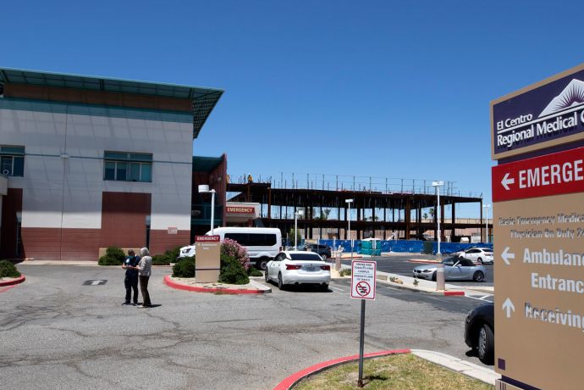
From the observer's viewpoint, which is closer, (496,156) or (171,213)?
(496,156)

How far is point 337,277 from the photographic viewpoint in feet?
92.8

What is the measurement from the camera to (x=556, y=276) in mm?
3876

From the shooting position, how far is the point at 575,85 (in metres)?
3.89

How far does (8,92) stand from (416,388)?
130 feet

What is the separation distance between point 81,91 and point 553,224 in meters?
40.3

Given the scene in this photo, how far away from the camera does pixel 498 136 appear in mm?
4739

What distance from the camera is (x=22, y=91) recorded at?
38.3 meters

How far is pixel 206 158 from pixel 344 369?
1857 inches

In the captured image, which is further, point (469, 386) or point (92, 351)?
point (92, 351)

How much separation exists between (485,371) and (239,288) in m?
12.2

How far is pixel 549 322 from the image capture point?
389cm

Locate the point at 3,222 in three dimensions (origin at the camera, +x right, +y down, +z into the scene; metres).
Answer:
(-19.86, 1.95, 36.51)

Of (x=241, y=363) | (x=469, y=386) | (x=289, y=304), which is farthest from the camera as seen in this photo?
(x=289, y=304)

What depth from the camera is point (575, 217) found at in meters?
3.75

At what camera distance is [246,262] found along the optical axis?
24.0m

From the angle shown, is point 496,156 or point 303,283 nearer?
point 496,156

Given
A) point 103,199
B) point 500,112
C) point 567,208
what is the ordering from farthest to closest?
point 103,199
point 500,112
point 567,208

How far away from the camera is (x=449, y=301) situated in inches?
706

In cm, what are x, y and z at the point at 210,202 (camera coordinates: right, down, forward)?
(-851, 83, 5514)

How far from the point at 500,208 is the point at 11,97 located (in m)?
40.6

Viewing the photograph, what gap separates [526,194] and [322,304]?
12.3m

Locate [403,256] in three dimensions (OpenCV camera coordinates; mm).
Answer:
(13251, 7368, 62148)
